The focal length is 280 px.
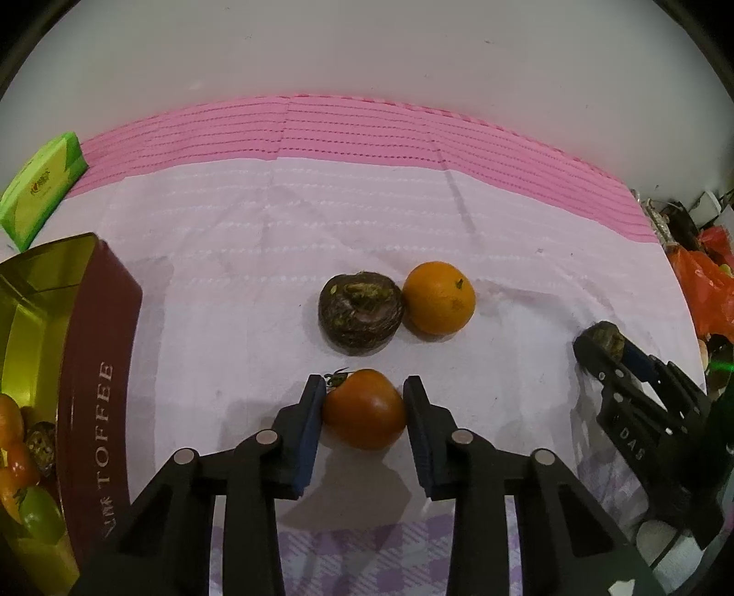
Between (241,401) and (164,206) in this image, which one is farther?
(164,206)

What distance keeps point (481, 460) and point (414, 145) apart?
0.848ft

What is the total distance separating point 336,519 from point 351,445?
1.47 inches

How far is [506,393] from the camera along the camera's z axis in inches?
5.42

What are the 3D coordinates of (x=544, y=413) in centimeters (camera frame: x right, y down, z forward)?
(10.5, 5.9, 13.4)

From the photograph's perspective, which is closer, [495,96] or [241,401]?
[241,401]

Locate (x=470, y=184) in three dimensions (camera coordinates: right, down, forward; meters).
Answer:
(0.091, -0.111, 0.215)

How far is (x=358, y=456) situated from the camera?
115 millimetres

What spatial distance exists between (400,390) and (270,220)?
0.417 feet

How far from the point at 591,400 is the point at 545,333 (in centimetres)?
6.3

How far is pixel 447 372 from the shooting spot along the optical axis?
13.9 centimetres

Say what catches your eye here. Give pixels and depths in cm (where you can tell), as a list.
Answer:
- orange (439, 297): 12.6 cm
- glossy metal toffee tin (98, 367)
- smooth tomato (364, 409): 10.1 cm

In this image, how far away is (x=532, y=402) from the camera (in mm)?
136

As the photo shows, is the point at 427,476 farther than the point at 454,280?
No

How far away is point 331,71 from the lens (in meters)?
0.235

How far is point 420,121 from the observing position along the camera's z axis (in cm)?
26.0

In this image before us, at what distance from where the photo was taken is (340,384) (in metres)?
0.109

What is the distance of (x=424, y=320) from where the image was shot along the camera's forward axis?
0.132 meters
